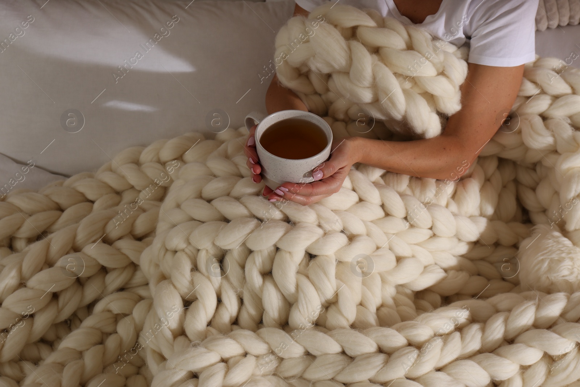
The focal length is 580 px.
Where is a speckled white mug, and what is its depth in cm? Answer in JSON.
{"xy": [281, 165], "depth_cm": 80.0}
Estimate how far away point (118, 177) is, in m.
1.06
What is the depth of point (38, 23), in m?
1.10
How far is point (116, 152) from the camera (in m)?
1.13
